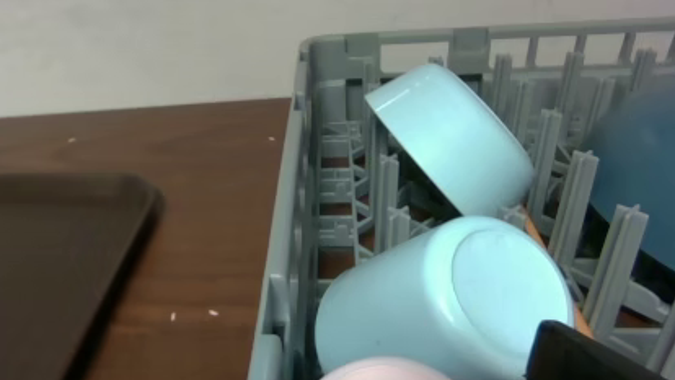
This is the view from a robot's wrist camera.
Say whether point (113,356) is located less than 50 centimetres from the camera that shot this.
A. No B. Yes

B. Yes

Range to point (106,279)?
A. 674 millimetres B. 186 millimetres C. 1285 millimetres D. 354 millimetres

D. 354 millimetres

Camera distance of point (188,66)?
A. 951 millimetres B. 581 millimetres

B. 581 millimetres

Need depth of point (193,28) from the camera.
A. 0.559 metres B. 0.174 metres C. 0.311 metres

A. 0.559 metres

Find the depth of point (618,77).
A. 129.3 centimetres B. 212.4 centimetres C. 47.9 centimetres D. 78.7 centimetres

C. 47.9 centimetres

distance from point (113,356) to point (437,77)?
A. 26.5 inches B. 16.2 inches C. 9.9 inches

C. 9.9 inches

